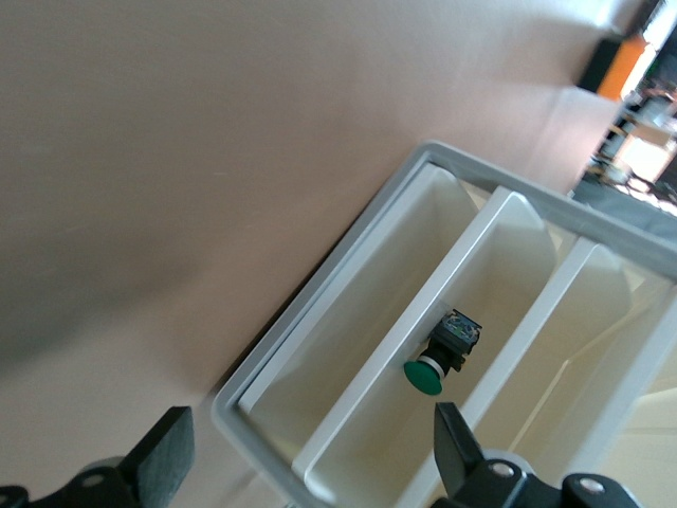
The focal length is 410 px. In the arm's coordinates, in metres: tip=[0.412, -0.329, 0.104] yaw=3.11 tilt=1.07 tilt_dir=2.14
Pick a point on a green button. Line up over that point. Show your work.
Green button: at (421, 375)
Spot straight below the gripper: (167, 266)
Gap right in the image ≈ 0.112 m
Gap up in the image ≈ -0.161 m
Image right, in the arm's axes = (cos(yaw), sin(yaw)) = (cos(3.11), sin(3.11)) = (-1.000, 0.032)
Image up, in the arm's axes = (-sin(yaw), cos(yaw)) = (-0.032, -1.000)
Move = gap right × image right + gap up × image up = 0.112 × (-1.000, 0.032) + (-0.161) × (-0.032, -1.000) = (-0.107, 0.165) m
Goal = tip + move = (0.412, -0.329) + (-0.107, 0.165) = (0.305, -0.164) m
Distance to move = √((-0.107)² + 0.165²) = 0.197 m
Lined up to begin with (within 0.02 m)? 0.197 ≥ 0.02, so no
